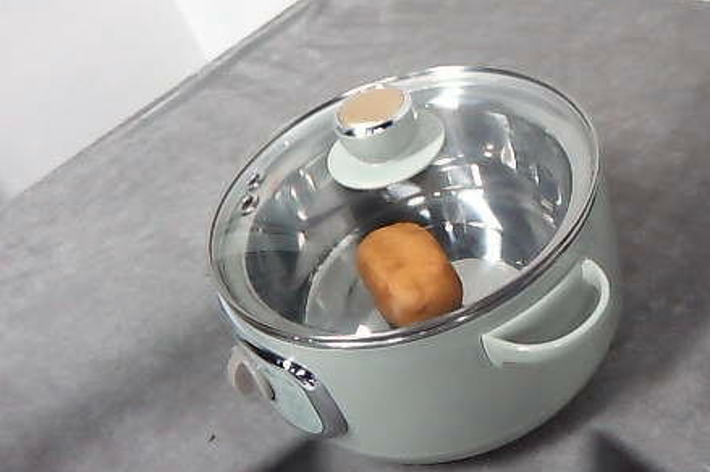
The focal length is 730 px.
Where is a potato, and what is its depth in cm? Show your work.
Position in the image: (411, 278)
Opposite edges: (372, 293), (444, 253)
Size in pixels = √((444 − 372)² + (293 − 253)²) = 82 px
Actual size ≈ 5.2 cm
Distance from the camera = focal length × actual size ÷ size in pixels = 730 × 5.2 ÷ 82 = 46.3 cm
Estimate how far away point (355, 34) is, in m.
0.898
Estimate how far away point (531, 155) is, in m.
0.474
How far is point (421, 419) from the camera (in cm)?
39.6
